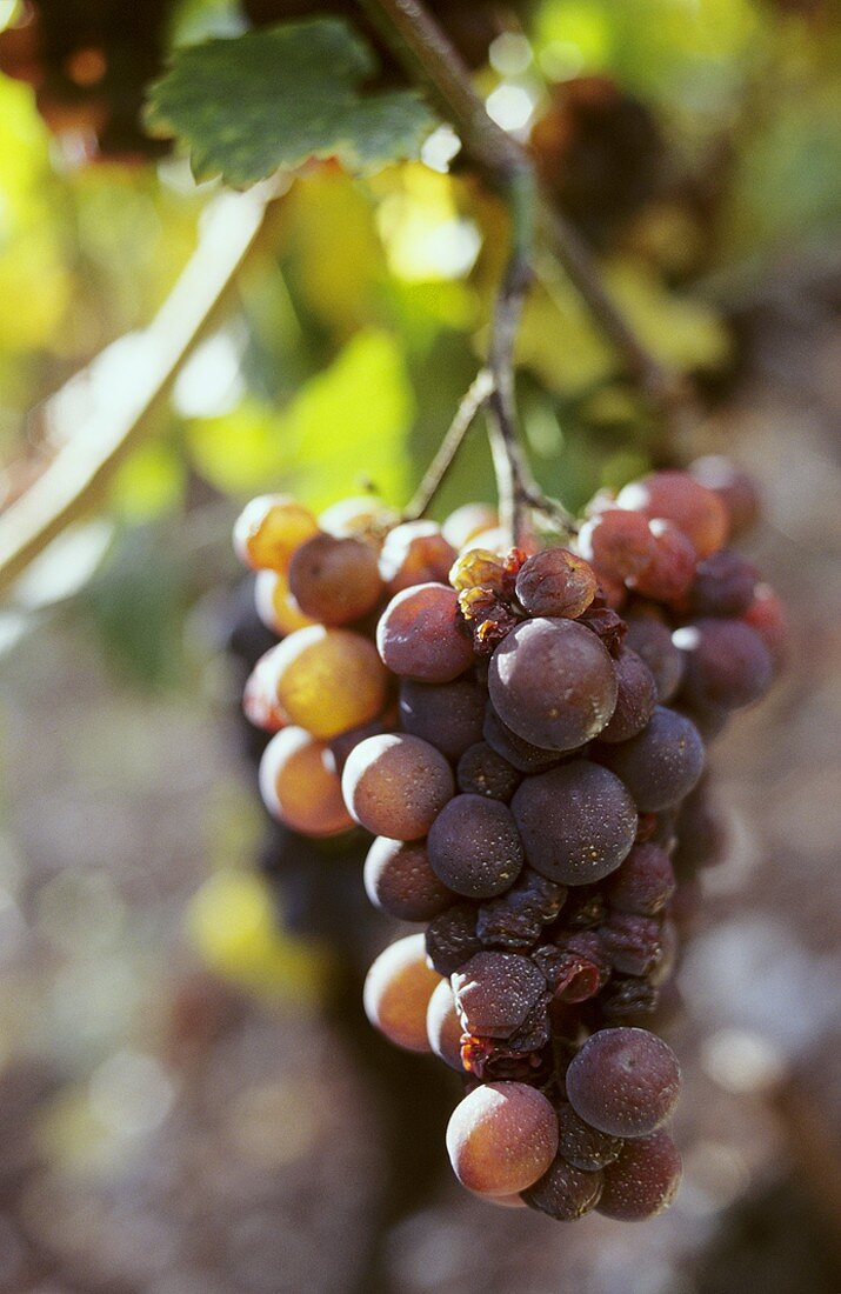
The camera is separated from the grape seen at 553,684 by 16.8 centimetres.
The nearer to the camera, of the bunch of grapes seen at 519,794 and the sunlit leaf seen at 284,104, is the bunch of grapes.
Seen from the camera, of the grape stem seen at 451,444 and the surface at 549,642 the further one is the grape stem seen at 451,444.
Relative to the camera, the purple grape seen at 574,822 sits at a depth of 17.6 centimetres.
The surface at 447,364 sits 30.6 centimetres from the camera.
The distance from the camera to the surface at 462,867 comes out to 17.8 centimetres.
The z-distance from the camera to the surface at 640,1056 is 17.2 centimetres.
